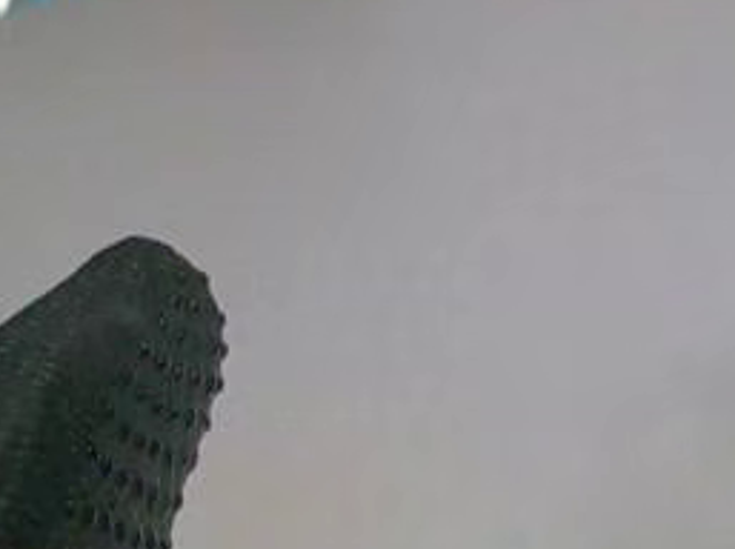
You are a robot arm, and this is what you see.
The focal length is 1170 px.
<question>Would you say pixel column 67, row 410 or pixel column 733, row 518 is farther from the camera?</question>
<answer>Pixel column 733, row 518</answer>
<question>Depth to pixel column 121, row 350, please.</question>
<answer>3.4in</answer>
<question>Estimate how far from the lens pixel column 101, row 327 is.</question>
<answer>3.3in</answer>
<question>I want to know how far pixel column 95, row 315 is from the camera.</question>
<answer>3.3in</answer>
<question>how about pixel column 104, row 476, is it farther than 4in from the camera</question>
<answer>No</answer>
